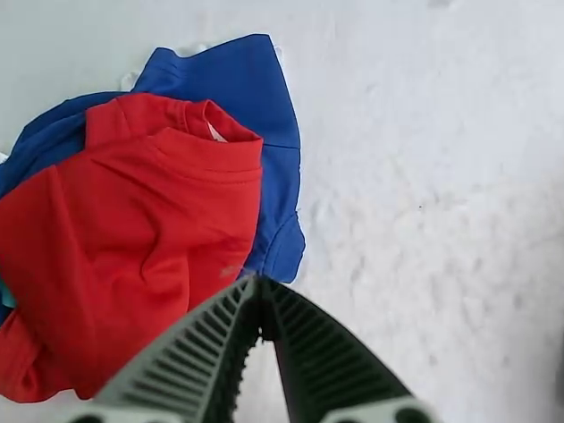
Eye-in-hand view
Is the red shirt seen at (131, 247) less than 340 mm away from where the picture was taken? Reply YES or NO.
YES
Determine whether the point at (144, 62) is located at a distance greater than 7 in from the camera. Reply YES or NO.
YES
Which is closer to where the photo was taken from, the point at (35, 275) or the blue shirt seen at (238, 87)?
The point at (35, 275)
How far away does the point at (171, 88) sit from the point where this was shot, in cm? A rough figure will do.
30 cm
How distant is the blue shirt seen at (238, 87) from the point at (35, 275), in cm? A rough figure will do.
19 cm
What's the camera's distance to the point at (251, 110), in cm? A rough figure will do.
30 cm
